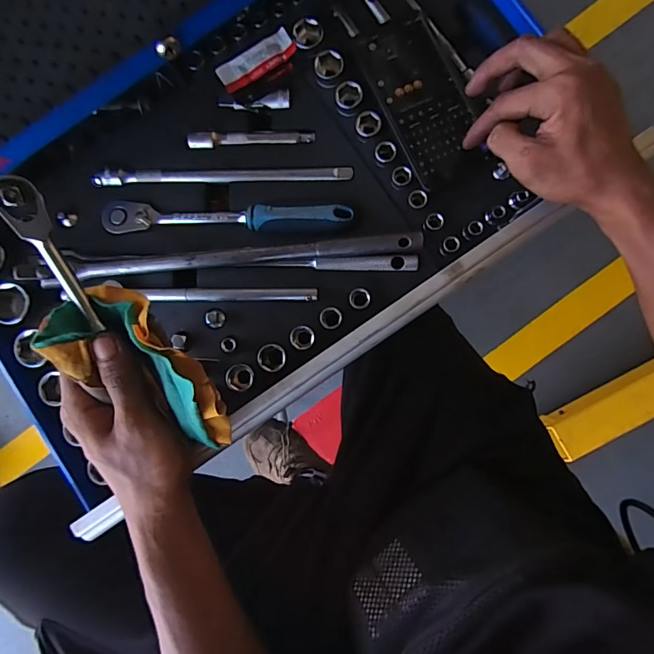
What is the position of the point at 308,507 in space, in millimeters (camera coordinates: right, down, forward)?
(-20, 188, 444)

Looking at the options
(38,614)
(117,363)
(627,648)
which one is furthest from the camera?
(38,614)

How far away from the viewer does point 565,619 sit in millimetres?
263

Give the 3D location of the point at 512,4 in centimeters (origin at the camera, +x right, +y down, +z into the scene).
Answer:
(17.6, -30.6, 40.5)

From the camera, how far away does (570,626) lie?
25.9cm

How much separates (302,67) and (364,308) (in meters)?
0.247

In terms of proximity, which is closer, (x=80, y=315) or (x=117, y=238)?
(x=80, y=315)

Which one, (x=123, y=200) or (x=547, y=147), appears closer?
(x=547, y=147)

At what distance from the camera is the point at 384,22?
0.415 m

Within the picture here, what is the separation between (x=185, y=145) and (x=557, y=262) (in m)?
1.018

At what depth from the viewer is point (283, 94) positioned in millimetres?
420

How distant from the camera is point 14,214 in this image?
27.1 cm

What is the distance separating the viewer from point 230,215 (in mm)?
414

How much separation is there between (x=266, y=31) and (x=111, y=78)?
0.159 metres

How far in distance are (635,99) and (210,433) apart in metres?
1.655

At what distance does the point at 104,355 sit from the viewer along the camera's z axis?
0.298 meters

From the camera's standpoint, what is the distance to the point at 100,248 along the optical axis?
0.422 metres

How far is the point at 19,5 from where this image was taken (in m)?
0.354

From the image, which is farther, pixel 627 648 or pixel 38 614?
pixel 38 614

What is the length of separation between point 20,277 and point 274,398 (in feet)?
0.865

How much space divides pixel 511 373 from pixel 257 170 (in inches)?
42.07

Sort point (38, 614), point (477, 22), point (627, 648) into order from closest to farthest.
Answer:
point (627, 648), point (38, 614), point (477, 22)

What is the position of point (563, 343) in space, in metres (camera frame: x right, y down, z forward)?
(0.653, 0.045, 1.176)
